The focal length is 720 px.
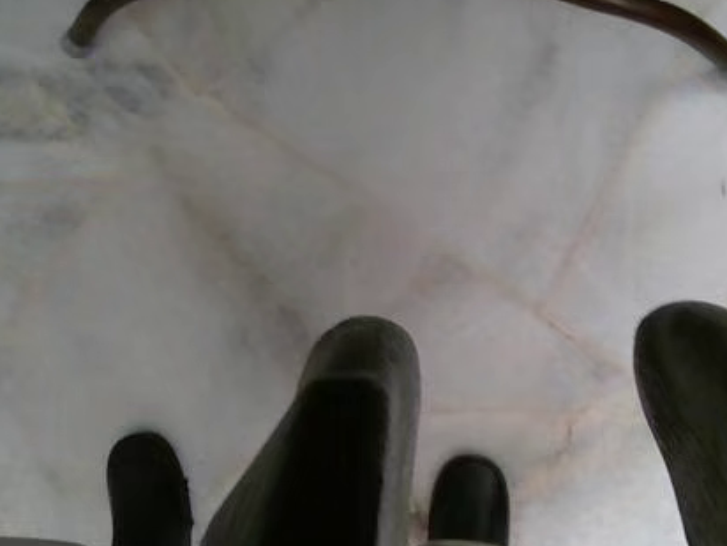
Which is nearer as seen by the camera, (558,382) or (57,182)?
(558,382)

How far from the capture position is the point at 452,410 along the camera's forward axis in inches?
25.39

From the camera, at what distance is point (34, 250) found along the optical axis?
0.729 m

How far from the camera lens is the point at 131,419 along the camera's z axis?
695 millimetres

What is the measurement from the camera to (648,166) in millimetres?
634

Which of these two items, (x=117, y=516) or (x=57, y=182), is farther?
(x=57, y=182)

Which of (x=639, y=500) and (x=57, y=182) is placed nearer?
(x=639, y=500)

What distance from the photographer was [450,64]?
2.205ft

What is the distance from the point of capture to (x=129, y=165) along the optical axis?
2.361ft

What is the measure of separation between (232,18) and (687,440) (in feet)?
2.315

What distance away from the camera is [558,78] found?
25.75 inches

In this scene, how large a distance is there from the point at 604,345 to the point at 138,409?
0.439 meters

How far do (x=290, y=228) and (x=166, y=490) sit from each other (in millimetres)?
267

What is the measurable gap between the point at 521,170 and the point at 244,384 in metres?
0.326

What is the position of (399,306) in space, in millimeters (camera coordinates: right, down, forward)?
(35, 31, 662)

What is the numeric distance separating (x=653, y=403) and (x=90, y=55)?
29.52 inches

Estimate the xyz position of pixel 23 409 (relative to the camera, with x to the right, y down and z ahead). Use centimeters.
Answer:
(-32.5, 13.2, 71.5)

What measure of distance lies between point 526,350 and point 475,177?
0.546ft

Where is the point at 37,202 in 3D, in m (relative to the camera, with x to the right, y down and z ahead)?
(-0.315, -0.068, 0.734)

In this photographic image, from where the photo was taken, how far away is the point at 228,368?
683 millimetres

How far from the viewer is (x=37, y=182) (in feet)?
2.413

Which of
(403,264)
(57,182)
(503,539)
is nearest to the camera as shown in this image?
(503,539)

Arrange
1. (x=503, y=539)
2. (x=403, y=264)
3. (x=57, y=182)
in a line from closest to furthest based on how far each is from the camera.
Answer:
(x=503, y=539)
(x=403, y=264)
(x=57, y=182)
